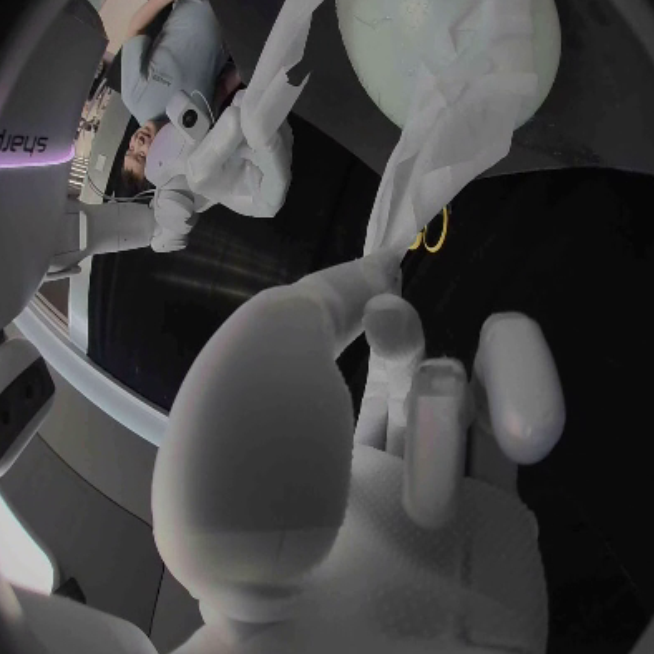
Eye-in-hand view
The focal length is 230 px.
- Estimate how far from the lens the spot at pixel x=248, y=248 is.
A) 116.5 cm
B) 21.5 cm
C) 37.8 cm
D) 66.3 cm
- A) 116.5 cm
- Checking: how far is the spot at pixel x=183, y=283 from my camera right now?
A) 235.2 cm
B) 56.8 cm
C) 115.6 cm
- C) 115.6 cm
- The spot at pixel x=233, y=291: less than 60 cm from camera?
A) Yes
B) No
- B) No
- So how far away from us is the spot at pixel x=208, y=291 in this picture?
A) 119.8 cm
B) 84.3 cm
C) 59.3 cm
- A) 119.8 cm
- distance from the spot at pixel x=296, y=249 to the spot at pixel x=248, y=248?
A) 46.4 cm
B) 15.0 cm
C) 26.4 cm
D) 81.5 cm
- C) 26.4 cm
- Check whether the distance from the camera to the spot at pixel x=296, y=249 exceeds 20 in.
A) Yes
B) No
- A) Yes
